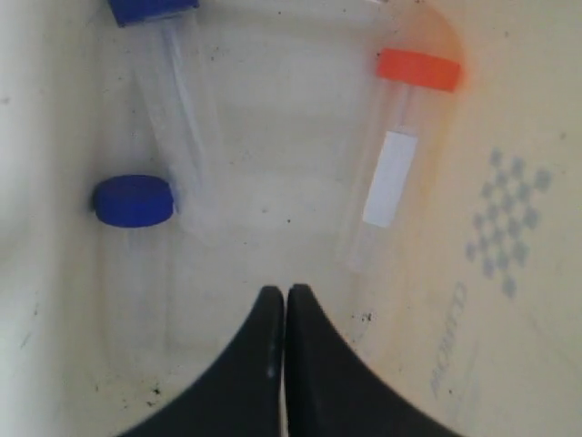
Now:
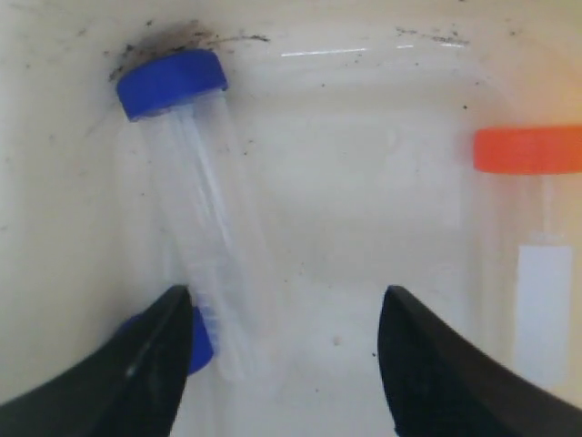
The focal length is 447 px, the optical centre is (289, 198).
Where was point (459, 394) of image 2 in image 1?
on the gripper
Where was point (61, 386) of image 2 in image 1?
on the gripper
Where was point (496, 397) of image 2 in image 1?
on the gripper
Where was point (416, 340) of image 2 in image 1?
on the gripper
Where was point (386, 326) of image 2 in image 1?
on the gripper
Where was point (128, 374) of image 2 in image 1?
on the gripper
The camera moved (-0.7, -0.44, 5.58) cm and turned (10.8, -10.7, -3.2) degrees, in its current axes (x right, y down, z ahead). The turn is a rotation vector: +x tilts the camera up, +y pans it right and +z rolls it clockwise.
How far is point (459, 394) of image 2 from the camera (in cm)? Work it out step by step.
In image 1: it moves with the camera, so can't triangulate
Depth by eye ≈ 7.1 cm
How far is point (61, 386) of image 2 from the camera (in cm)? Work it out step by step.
In image 1: it moves with the camera, so can't triangulate
Depth by eye ≈ 7.2 cm
